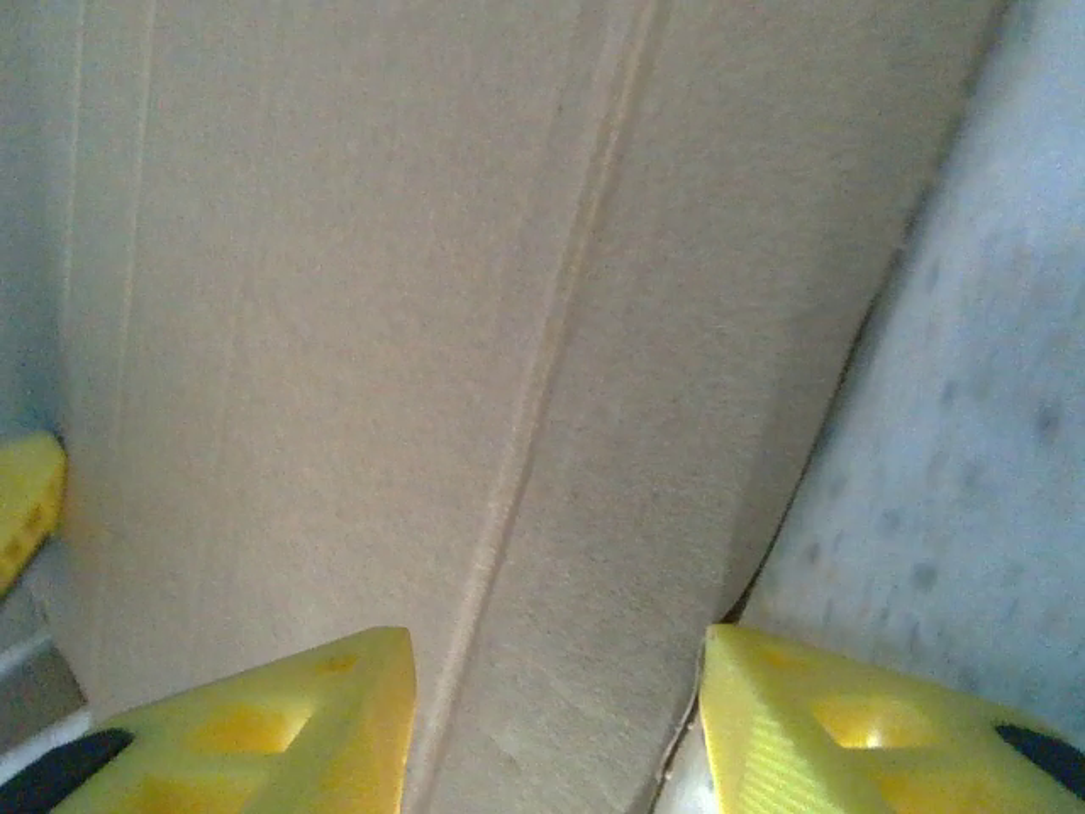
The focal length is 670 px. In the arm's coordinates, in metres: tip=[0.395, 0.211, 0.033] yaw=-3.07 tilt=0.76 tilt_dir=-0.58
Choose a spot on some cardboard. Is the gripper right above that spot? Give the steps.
Cardboard: at (426, 340)
Going straight down, the gripper lands at: (620, 625)
Error right in the picture: about -0.043 m
Error up in the picture: about 0.048 m
Picture right, in the arm's axes = (cos(yaw), sin(yaw)) = (cos(-3.07), sin(-3.07)) = (-0.997, -0.072)
Picture up, in the arm's axes = (-sin(yaw), cos(yaw)) = (0.072, -0.997)
Move = error right * picture right + error up * picture up = -0.043 * (-0.997, -0.072) + 0.048 * (0.072, -0.997) = (0.046, -0.045) m
New position = tip + move = (0.395, 0.211) + (0.046, -0.045) = (0.441, 0.166) m
Length of the move = sqrt(0.046^2 + (-0.045)^2) = 0.064 m
Lined up (within 0.02 m)? 0.064 >= 0.02, so no
